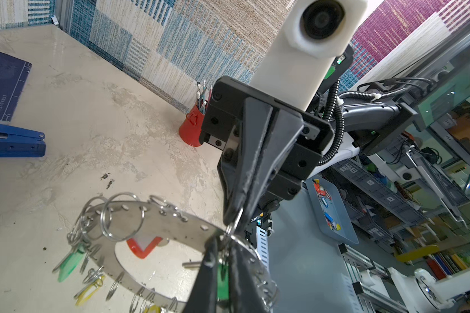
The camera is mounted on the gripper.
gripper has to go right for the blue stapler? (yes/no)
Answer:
No.
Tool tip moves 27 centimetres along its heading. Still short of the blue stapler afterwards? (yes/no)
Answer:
No.
